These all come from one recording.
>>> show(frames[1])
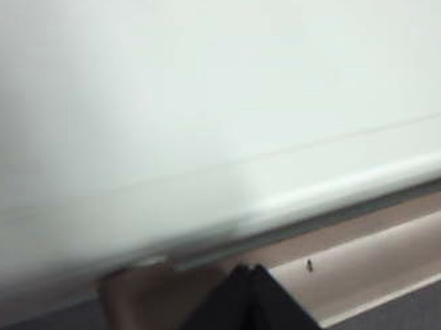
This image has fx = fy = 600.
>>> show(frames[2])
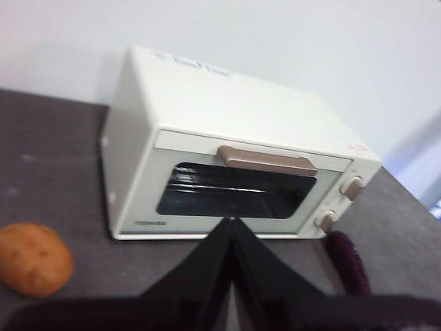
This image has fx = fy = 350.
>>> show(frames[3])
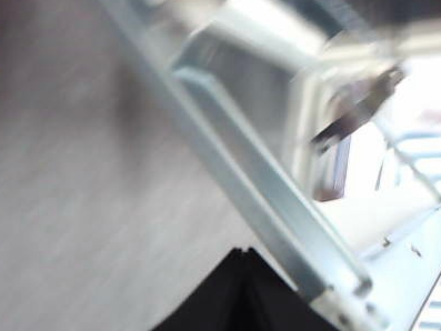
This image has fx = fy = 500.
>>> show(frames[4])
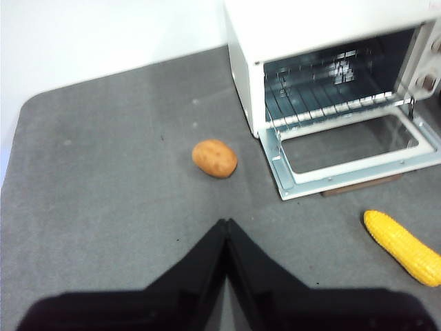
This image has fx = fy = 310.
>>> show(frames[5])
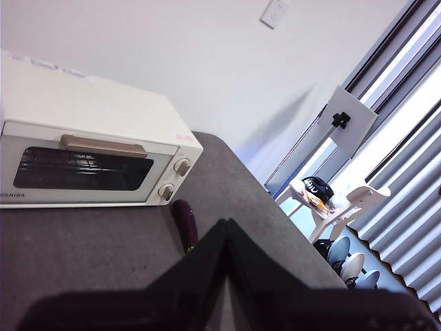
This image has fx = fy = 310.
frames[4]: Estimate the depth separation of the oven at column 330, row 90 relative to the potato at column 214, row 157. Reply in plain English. Roughly 88 millimetres farther from the camera.
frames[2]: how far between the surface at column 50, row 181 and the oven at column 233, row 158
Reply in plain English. That's roughly 291 millimetres.
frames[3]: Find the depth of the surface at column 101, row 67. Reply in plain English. The depth is 234 millimetres.
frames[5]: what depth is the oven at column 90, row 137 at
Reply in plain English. Approximately 486 millimetres.
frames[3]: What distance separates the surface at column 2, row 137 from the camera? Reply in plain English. About 189 millimetres from the camera.
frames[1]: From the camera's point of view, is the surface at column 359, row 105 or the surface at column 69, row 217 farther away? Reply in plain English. The surface at column 359, row 105 is farther.
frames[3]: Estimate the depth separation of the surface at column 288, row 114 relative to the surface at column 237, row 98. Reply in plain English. Something like 75 millimetres.
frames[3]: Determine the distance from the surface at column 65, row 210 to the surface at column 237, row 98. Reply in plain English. About 167 millimetres.
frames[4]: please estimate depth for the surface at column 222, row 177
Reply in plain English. It's roughly 595 millimetres from the lens.
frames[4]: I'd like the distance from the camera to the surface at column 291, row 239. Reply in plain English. Around 509 millimetres.
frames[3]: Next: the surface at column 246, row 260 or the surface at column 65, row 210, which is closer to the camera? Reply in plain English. The surface at column 246, row 260, by the look of it.
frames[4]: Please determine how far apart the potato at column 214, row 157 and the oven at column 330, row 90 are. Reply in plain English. I get 290 millimetres.
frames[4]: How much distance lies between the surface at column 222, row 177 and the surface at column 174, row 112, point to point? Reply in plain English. Around 225 millimetres.
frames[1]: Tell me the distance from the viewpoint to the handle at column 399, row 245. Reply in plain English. Somewhere near 153 millimetres.
